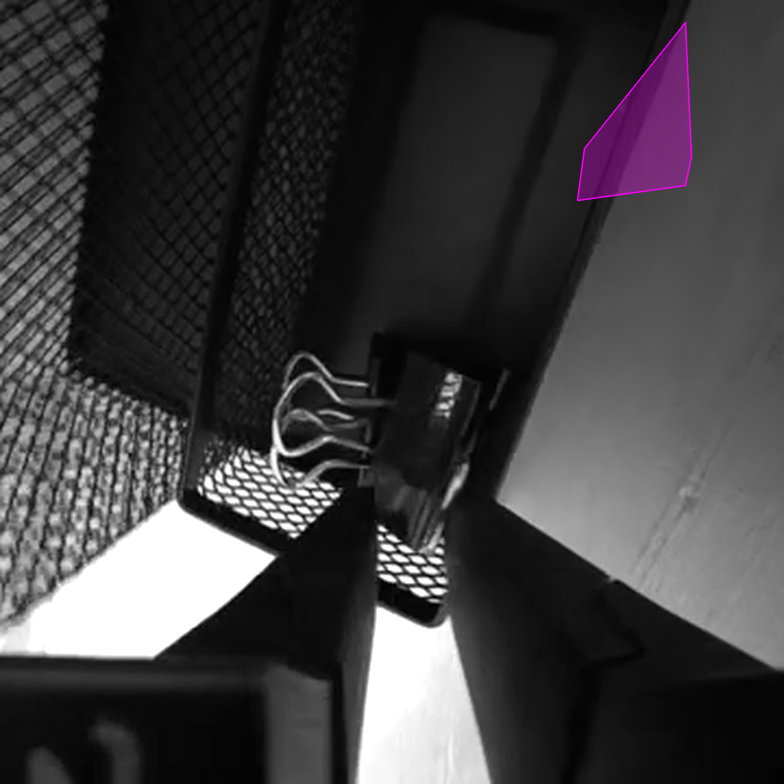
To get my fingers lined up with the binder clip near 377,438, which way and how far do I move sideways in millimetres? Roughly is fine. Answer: left 1
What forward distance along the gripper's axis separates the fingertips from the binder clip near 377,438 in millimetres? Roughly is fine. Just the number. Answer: 26
